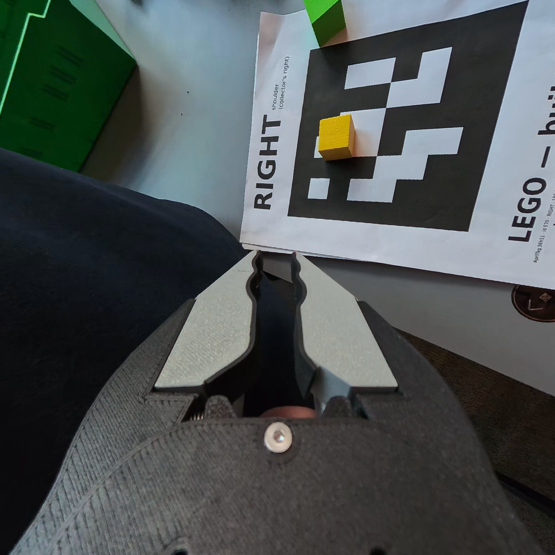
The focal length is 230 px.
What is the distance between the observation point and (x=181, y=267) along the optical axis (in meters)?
0.18

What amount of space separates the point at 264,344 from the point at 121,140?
366 mm

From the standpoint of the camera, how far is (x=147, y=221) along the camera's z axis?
0.18 meters

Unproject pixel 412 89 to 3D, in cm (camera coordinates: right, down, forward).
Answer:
(10.8, -15.0, 18.5)

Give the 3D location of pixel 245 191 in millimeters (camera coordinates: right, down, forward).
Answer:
(-36, -95, 259)

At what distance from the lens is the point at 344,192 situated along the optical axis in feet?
0.70

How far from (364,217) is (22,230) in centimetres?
22.9

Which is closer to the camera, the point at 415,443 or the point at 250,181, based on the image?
the point at 415,443

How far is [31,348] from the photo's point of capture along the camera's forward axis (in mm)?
97

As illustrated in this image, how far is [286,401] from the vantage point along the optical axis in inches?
7.22

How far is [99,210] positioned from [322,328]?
0.564 feet

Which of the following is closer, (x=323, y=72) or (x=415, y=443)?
(x=415, y=443)

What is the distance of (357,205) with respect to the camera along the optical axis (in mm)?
210

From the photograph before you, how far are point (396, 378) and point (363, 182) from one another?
0.18 metres

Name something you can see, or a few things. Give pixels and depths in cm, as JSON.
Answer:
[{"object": "bright green wooden block", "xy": [325, 18], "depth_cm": 19.0}]

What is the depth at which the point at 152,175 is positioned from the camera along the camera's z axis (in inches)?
12.54

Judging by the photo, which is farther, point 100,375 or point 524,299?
point 524,299

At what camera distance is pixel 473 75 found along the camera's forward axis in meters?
0.17
